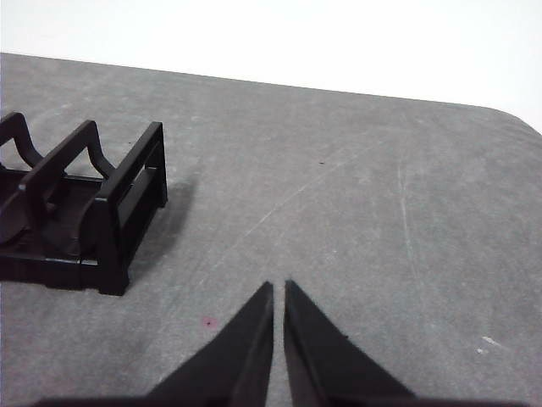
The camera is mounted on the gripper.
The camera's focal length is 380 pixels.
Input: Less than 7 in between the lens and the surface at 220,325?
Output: Nope.
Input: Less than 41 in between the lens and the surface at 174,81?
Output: Yep.
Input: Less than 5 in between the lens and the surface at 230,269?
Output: Nope.
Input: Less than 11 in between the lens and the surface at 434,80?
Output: Nope.
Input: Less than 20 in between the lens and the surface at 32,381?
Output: Yep.
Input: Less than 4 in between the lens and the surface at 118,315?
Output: Nope.
